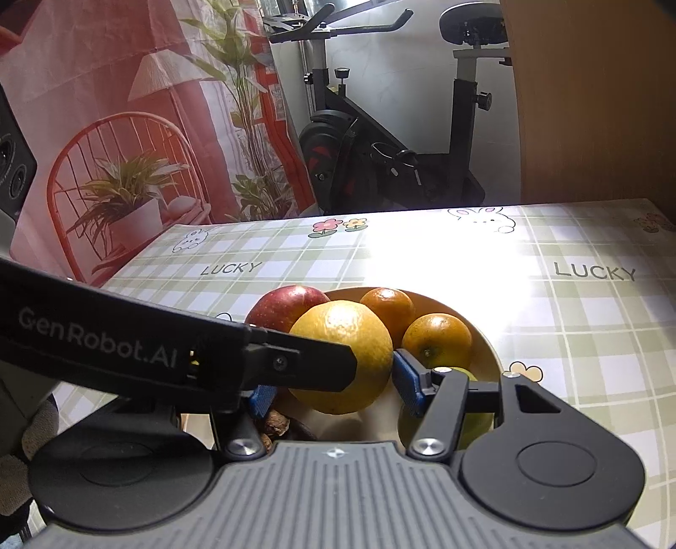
At what distance from the camera does the red apple at (287, 304) appear, in cm? Leave out the unit.

19.6

At what distance from the camera does the point at (354, 129) appear, in cm? Leave out the unit.

102.6

At what distance from the camera does the beige bowl at (486, 351) appear, in cm? Leave out the unit.

16.4

At what distance from the camera does the point at (520, 110) appear, in cm? Leave out the unit.

38.3

At what distance from the camera does the yellow lemon at (373, 352) appear, in cm? Leave out the unit.

12.4

At what distance from the camera does the point at (299, 167) appear, in cm? Leave out the unit.

117.9

The point at (401, 353) and the point at (220, 322): which is further from the camera?

point at (401, 353)

